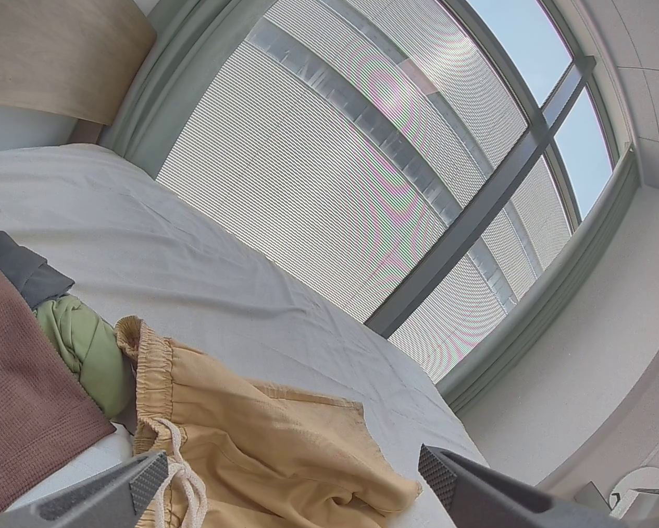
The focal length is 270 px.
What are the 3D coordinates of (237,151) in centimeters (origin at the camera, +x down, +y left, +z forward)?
(-48.7, 37.0, 108.5)

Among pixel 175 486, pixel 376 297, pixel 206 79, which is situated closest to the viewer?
pixel 175 486

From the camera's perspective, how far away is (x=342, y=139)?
3.978 ft

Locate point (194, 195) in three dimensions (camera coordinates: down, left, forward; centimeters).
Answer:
(-31.3, 56.6, 107.3)

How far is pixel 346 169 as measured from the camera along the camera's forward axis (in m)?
1.262

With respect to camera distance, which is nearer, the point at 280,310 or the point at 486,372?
the point at 280,310

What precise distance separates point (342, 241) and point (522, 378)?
65.55 inches

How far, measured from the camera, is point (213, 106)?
0.997m

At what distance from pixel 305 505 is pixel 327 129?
1286 mm

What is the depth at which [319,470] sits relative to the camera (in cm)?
21.4

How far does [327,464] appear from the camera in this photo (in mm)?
215

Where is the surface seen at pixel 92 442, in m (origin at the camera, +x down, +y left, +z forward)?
(0.123, 0.169, 0.119)

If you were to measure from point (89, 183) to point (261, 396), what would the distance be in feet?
2.175

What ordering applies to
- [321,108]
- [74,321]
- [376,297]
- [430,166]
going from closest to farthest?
[74,321], [321,108], [430,166], [376,297]

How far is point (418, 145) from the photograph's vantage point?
52.54 inches

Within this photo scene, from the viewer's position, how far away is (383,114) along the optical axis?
4.041ft

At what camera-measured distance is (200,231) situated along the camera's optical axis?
78.4 cm

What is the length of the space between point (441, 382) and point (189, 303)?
72.21 inches

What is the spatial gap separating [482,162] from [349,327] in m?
1.243

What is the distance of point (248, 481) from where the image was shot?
0.602 feet

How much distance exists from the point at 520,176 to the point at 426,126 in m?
0.618

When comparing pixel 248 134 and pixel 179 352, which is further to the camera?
pixel 248 134

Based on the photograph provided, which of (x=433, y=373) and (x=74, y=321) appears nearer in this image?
(x=74, y=321)
